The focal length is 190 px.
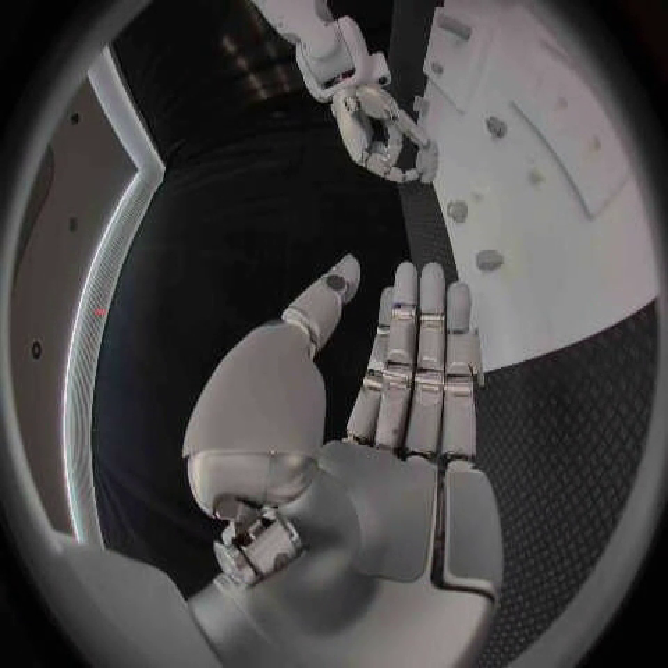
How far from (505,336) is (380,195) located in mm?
800

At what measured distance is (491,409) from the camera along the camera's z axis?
0.520ft

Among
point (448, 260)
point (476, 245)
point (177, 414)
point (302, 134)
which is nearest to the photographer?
point (476, 245)

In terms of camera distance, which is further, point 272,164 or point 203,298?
point 272,164

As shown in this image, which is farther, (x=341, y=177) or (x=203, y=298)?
(x=341, y=177)

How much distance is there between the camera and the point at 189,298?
63.7cm

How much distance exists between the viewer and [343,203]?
750mm

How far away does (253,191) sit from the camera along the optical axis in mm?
782

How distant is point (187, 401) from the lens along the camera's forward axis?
0.523m

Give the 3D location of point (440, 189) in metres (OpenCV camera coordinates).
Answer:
(0.160, -0.182, 0.238)

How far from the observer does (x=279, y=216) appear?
73.9 centimetres

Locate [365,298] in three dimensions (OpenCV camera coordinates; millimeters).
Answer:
(91, -98, 631)

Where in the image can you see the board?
[585, 208]

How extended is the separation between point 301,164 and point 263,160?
236mm

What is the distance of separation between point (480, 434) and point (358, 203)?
2.638 ft

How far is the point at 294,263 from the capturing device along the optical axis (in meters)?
0.674

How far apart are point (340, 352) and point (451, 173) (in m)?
0.476

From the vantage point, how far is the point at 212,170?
82.4 cm
